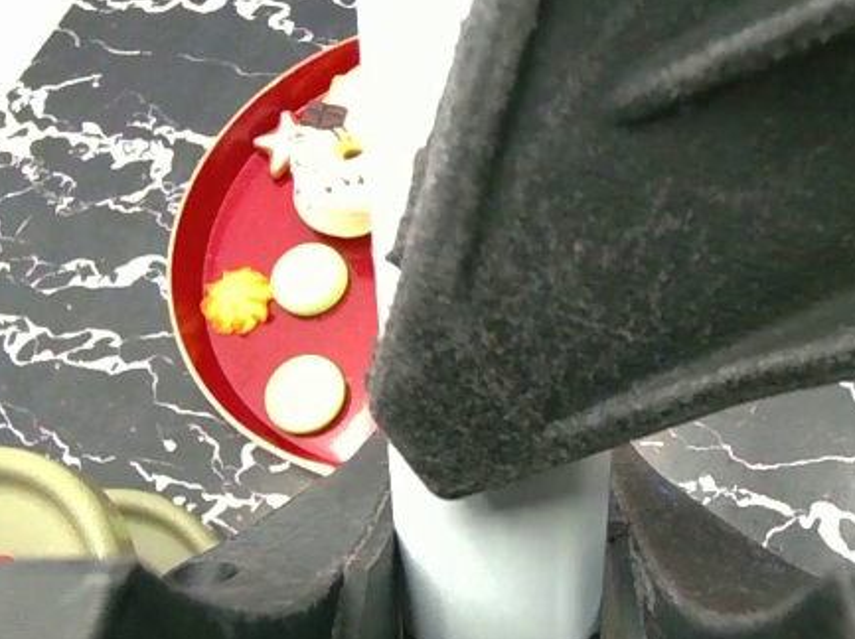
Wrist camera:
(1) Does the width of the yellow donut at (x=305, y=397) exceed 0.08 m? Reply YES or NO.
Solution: NO
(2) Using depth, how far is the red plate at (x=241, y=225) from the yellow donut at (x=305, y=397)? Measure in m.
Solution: From the red plate at (x=241, y=225) to the yellow donut at (x=305, y=397) it is 0.131 m.
